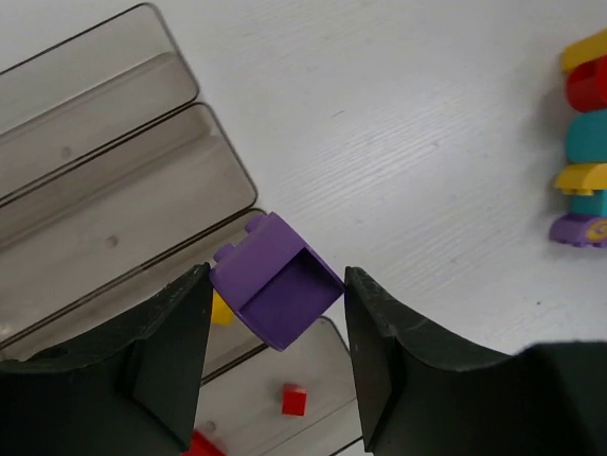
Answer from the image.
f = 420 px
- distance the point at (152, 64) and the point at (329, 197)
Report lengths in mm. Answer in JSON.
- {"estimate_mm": 179}
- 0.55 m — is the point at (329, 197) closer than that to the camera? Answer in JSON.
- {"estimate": true}
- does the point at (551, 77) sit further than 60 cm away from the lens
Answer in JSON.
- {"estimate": false}
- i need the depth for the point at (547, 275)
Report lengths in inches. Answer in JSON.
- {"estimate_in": 12.9}
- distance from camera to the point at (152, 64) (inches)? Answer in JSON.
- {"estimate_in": 12.9}
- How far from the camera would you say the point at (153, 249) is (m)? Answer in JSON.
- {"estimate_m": 0.313}
